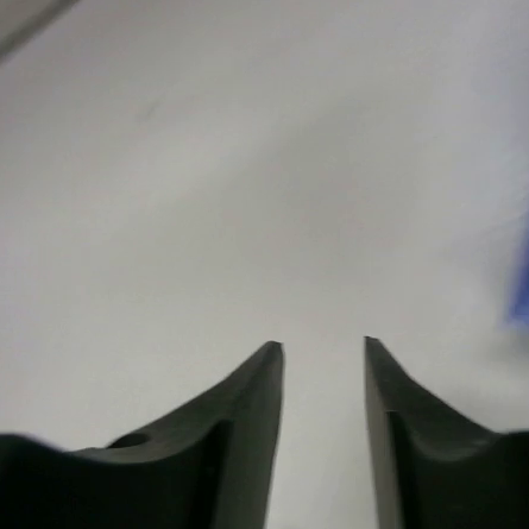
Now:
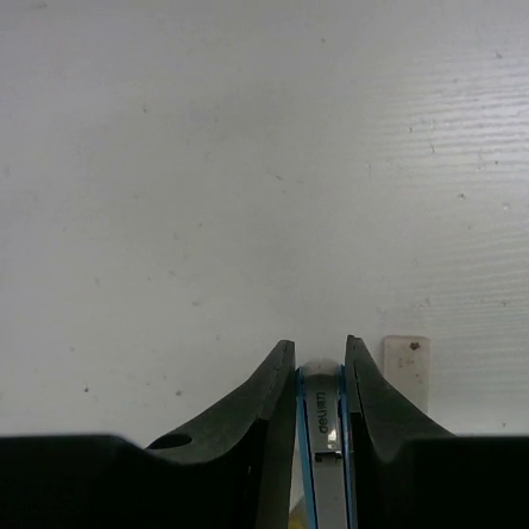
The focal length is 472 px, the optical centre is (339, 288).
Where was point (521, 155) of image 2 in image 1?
hidden
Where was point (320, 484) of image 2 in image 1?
moved
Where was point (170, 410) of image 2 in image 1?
out of view
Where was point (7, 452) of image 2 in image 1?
on the gripper
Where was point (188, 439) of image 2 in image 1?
on the gripper
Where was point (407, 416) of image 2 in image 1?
on the gripper
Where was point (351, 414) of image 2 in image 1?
on the gripper
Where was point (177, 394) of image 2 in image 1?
out of view
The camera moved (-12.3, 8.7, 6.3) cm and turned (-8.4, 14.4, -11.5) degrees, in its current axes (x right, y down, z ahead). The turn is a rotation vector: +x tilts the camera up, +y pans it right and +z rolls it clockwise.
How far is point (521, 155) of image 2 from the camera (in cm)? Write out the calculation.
In image 1: hidden, so can't triangulate
Estimated depth ≈ 20.9 cm
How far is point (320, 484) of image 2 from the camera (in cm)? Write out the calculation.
In image 1: it moved, so can't triangulate
Estimated depth ≈ 15.6 cm
